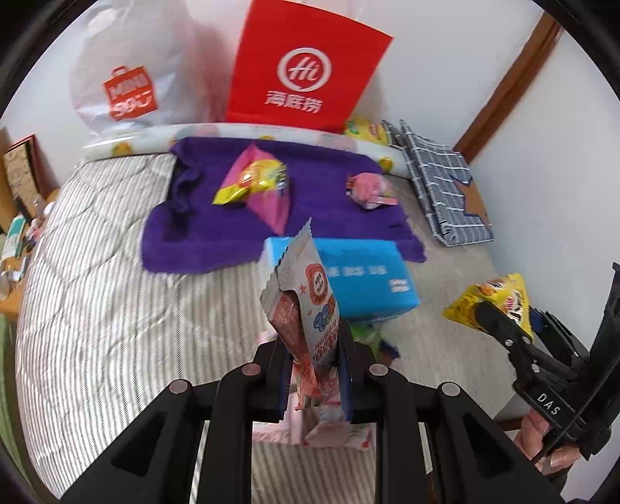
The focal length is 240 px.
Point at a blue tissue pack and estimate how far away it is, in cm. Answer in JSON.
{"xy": [368, 278], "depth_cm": 23.0}
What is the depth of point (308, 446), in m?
0.179
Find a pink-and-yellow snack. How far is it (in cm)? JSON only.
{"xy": [256, 185], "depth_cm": 25.5}
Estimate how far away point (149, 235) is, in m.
0.198
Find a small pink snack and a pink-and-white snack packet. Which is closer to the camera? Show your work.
Small pink snack: at (368, 189), depth ≈ 32.4 cm
Pink-and-white snack packet: at (306, 295), depth ≈ 8.9 cm
Depths: 8.9 < 32.4
Closer: pink-and-white snack packet
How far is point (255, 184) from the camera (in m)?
0.254
